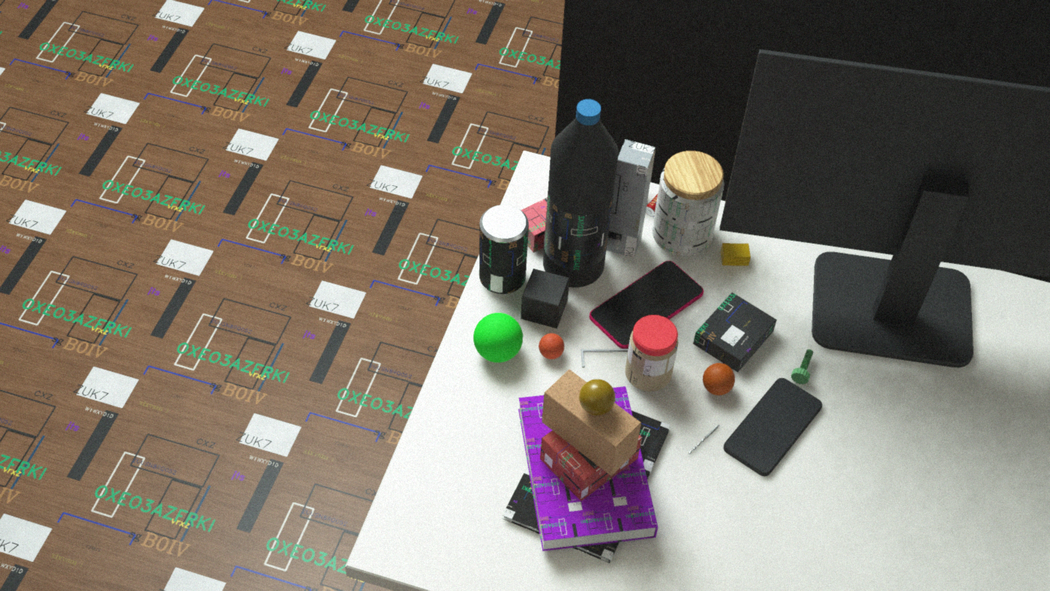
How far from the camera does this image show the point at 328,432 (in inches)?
109.80

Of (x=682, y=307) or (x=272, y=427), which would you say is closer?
(x=682, y=307)

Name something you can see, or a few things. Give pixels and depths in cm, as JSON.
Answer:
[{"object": "jar", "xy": [688, 203], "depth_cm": 190.7}, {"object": "hex key", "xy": [598, 350], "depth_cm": 189.3}]

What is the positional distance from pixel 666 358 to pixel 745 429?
14.2 cm

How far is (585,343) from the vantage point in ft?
6.245

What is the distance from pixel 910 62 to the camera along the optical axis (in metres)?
2.071

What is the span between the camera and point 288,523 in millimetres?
2663

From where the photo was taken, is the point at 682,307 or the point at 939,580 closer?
the point at 939,580

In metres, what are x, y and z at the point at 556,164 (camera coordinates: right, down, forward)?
(0.041, -0.168, 1.787)

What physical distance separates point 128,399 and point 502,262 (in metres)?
1.236

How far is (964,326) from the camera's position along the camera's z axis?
1930 mm

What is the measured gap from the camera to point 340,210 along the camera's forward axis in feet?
10.307

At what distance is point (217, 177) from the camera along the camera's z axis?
3.189 meters

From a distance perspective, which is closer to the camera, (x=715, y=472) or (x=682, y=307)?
(x=715, y=472)

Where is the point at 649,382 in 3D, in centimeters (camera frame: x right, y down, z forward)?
(16.4, 11.5, 183.6)

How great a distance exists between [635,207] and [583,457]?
1.295 ft

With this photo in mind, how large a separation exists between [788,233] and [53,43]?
2.252 meters

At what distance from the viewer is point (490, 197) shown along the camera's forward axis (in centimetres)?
318.0
